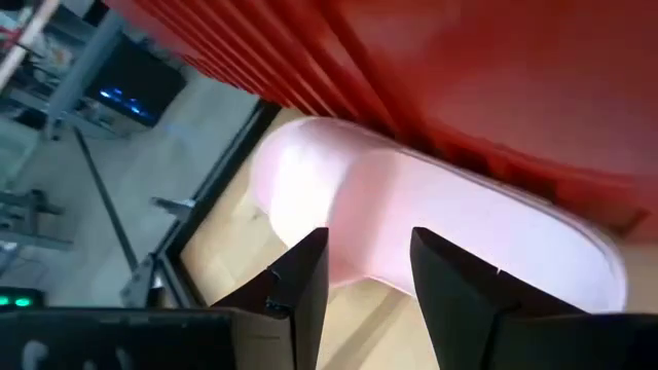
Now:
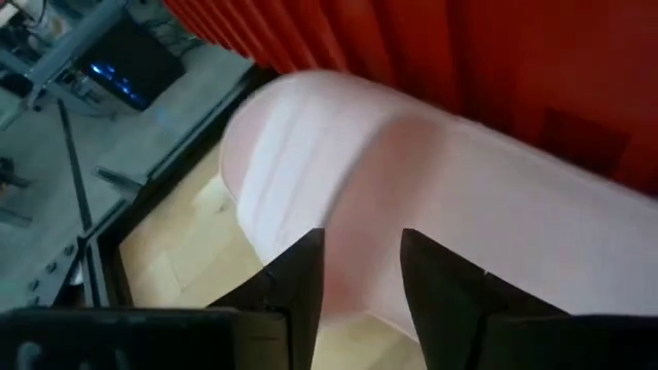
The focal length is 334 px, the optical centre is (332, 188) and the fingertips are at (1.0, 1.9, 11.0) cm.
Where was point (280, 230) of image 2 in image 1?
[301, 228]
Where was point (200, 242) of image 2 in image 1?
[243, 244]
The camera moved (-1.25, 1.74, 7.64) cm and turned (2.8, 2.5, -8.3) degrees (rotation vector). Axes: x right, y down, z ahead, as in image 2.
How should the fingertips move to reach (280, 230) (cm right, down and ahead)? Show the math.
In image 1: (301, 228)
Lens distortion: small
With the camera's turn undone = (301, 228) rotated by (-2.8, -2.5, 8.3) degrees = (279, 239)
Shift in y = 239 - 230 = 9 px, too small to triangulate
Estimated depth: about 14.3 cm
Right of the camera = (x - centre x) * depth / focal length = (280 - 332) * 14.3 / 334 = -2.2 cm
Down from the camera = (y - centre y) * depth / focal length = (230 - 188) * 14.3 / 334 = 1.8 cm
From the fingertips = (right, down, depth) - fingertips = (-2.2, 1.8, 14.3) - (1.0, 1.9, 11.0) = (-3.2, -0.1, 3.3) cm
Would closing now pinch that exact spot? no
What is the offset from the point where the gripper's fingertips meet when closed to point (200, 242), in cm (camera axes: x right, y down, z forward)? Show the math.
In image 1: (243, 244)
Lens distortion: small
With the camera's turn undone = (243, 244) rotated by (-2.8, -2.5, 8.3) degrees = (218, 247)
Shift in x = 218 - 200 = 18 px
Pixels from centre = 218 - 332 = -114 px
Depth = (focal length * move right - pixels from centre * move ahead) / shift = (334 * (-1.25) - (-114) * 7.64) / 18 = (-417.5 - (-870.96)) / 18 = 453.46 / 18 = 25.2 cm
Right of the camera = (x - centre x) * depth / focal length = (200 - 332) * 25.2 / 334 = -10.0 cm
Down from the camera = (y - centre y) * depth / focal length = (242 - 188) * 25.2 / 334 = 4.1 cm
From the fingertips = (right, down, depth) - fingertips = (-10.0, 4.1, 25.2) - (1.0, 1.9, 11.0) = (-11.0, 2.2, 14.2) cm
Would closing now pinch that exact spot? no
